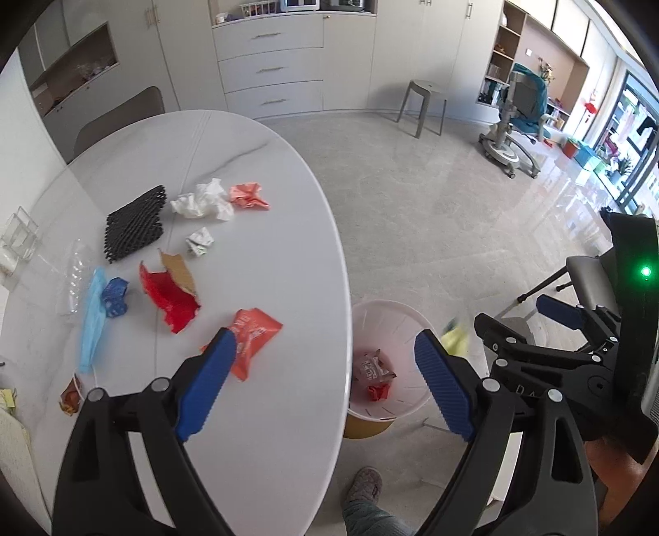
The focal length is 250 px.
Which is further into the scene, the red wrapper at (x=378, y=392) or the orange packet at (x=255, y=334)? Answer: The red wrapper is further.
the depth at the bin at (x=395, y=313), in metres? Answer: 0.543 m, roughly.
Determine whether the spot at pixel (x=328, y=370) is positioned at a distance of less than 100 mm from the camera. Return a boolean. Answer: False
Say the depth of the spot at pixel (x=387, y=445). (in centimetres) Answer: It's roughly 78.5 cm from the lens.
